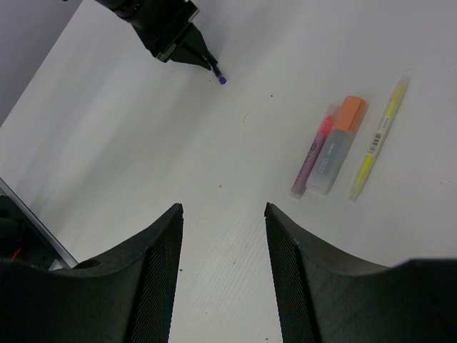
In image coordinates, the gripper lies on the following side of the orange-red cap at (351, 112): left.
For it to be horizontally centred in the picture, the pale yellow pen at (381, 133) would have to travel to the left.
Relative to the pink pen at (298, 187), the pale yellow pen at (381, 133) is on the right in the image.
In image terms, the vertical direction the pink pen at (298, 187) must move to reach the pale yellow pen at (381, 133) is up.
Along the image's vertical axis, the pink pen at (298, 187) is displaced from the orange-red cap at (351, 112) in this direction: down.
